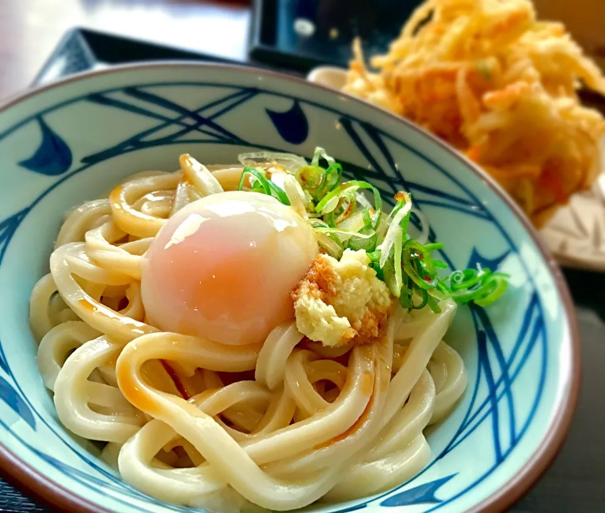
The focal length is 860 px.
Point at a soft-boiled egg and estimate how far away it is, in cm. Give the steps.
Pixel: (227, 268)
Edge pixels: (145, 309), (309, 226)
Size in the image = sqrt((309 - 145)**2 + (309 - 226)**2) = 184 px
True size ~ 4.8 cm
Depth = focal length * true size / size in the image = 860 * 4.8 / 184 = 22.4 cm
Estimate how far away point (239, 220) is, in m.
0.23
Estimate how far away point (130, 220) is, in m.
0.25
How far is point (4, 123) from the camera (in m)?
0.24
